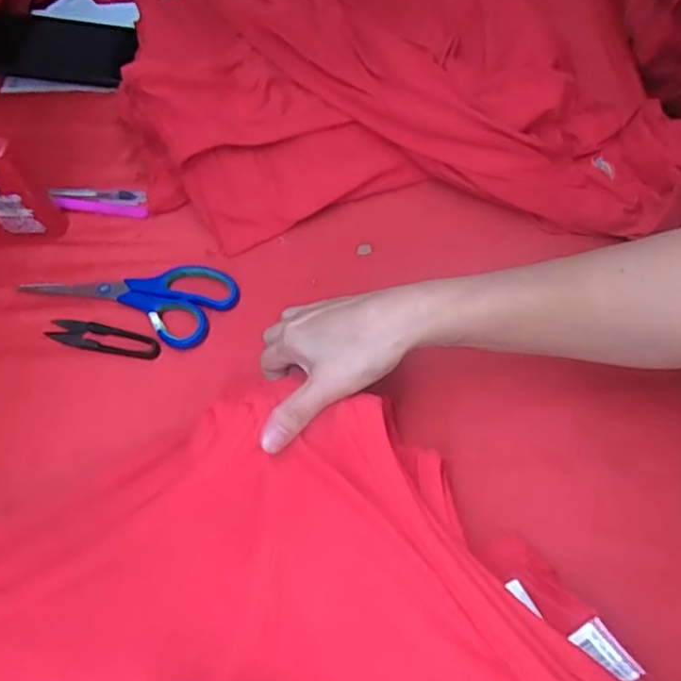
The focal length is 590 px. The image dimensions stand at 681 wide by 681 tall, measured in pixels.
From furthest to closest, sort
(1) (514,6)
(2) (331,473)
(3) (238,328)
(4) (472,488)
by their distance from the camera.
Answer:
1. (1) (514,6)
2. (3) (238,328)
3. (4) (472,488)
4. (2) (331,473)

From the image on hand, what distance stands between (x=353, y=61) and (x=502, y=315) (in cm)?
29.9

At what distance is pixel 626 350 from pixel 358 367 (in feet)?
0.528

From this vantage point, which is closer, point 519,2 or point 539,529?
point 539,529

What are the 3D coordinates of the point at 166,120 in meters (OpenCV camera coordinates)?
(-0.142, -0.180, 0.484)

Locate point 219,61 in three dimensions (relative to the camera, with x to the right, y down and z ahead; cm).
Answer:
(-10.5, -24.3, 51.5)

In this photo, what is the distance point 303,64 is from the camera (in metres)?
0.528

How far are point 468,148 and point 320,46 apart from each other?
168 mm

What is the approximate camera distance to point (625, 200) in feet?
1.528

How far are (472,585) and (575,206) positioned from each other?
1.041ft

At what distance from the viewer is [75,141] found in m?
0.592

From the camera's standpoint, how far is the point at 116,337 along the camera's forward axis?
1.538 ft

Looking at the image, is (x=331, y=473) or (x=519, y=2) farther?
(x=519, y=2)

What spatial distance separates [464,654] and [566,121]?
426 millimetres

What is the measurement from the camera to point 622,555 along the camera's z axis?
365 mm

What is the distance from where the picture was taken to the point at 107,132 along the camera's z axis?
58.9 centimetres

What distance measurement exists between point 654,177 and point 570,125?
88mm

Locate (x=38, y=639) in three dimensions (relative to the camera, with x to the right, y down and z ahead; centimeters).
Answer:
(-17.2, 17.1, 34.0)

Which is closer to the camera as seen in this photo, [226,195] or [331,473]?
[331,473]

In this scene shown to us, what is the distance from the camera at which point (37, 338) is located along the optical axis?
48.1 cm

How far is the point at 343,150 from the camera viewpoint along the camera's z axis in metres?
0.514

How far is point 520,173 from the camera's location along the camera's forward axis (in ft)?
1.577

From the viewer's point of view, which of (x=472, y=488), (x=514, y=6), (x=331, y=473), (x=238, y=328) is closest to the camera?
(x=331, y=473)
